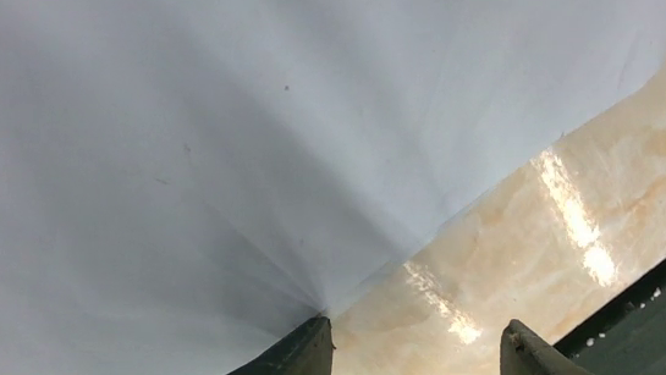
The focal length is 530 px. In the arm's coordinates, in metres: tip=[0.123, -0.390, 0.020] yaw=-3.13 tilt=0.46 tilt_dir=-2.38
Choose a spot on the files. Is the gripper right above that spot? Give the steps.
Files: pixel (187, 131)
Where the gripper would land: (396, 310)
Offset right in the image ≈ -0.046 m
Offset up in the image ≈ 0.062 m
Image right, in the arm's axes = (cos(yaw), sin(yaw)) = (cos(-3.13), sin(-3.13)) = (-1.000, -0.012)
Image up, in the arm's axes = (-sin(yaw), cos(yaw)) = (0.012, -1.000)
Move = offset right · image right + offset up · image up = -0.046 · (-1.000, -0.012) + 0.062 · (0.012, -1.000) = (0.047, -0.061) m
Goal = tip + move = (0.123, -0.390) + (0.047, -0.061) = (0.170, -0.451) m
Distance to move = √(0.047² + (-0.061)²) = 0.077 m
Lined up (within 0.02 m)? 0.077 ≥ 0.02, so no
